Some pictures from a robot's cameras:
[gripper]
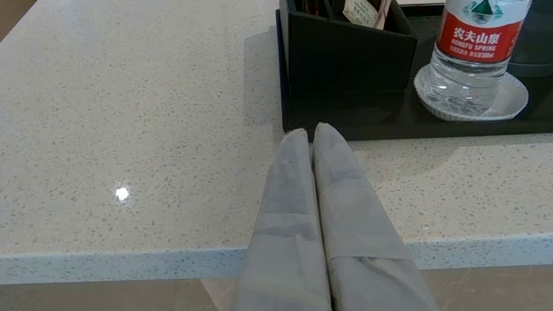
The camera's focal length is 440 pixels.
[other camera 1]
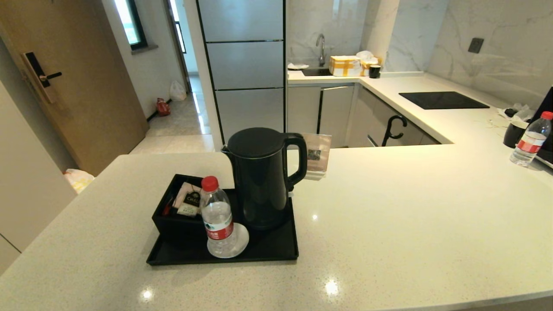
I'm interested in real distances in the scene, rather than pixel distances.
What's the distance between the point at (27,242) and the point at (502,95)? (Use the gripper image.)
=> It's about 425 millimetres.
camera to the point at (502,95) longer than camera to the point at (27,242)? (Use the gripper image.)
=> Yes
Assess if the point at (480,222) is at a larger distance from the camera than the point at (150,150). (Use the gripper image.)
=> No
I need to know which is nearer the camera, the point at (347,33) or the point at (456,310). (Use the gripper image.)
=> The point at (347,33) sits closer.
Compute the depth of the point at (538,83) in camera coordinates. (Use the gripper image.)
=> Estimated at 436 millimetres.
